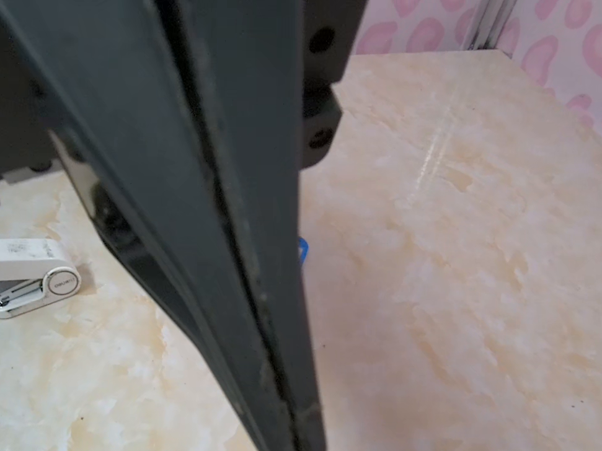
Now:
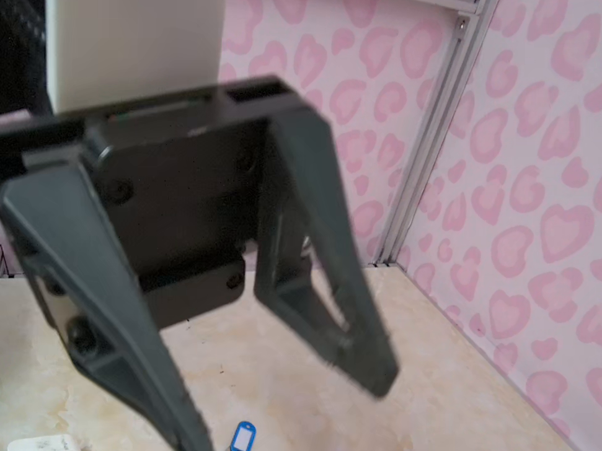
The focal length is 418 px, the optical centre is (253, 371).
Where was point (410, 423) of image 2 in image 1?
[522, 238]
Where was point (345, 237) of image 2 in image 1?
moved
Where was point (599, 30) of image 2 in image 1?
out of view
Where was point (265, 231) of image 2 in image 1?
moved
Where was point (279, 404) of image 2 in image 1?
[340, 215]
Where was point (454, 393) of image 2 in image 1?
[583, 203]
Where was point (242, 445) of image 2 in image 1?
hidden
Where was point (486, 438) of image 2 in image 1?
out of view
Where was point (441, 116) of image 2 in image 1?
out of view
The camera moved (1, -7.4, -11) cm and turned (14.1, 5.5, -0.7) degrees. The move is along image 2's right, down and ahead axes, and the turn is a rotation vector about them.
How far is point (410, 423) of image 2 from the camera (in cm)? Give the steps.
Match in image 1: (522, 238)
Lens distortion: small, but non-square pixels can throw off triangulation
Depth by eye ≈ 53.0 cm
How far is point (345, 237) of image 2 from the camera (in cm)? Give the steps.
Match in image 1: it moved, so can't triangulate
Depth by eye ≈ 11.8 cm
